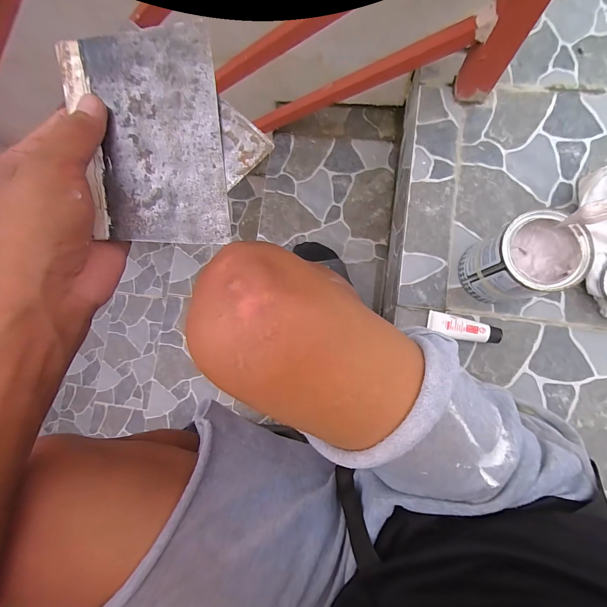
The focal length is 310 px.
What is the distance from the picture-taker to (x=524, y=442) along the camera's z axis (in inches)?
11.60

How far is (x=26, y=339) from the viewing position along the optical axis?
0.167 metres

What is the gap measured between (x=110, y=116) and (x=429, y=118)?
0.528 meters

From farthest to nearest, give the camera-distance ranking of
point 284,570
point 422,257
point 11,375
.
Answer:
point 422,257, point 284,570, point 11,375

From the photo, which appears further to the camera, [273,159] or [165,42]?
[273,159]

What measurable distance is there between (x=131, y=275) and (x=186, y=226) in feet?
3.539

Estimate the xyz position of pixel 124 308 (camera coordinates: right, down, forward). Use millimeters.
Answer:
(-658, 19, 1134)

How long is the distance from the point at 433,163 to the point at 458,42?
0.164 meters

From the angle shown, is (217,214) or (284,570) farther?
(284,570)

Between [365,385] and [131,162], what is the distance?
21.5 cm

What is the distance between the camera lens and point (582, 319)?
1.595 feet

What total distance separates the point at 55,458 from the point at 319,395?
0.196 m

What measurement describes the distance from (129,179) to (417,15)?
0.592 meters

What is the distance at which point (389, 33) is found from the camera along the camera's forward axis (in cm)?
54.9

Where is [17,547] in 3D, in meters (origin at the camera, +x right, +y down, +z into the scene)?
(-0.174, 0.148, 0.187)

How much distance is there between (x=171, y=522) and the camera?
23.2cm

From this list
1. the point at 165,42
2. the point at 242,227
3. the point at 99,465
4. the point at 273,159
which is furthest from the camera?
the point at 242,227

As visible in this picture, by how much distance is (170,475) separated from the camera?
26.3 centimetres

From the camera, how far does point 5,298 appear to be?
0.164 m

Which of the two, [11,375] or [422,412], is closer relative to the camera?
[11,375]

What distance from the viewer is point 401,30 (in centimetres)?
54.0

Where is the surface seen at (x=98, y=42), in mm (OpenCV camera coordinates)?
(-133, -169, 200)

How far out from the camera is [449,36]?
46.1 cm
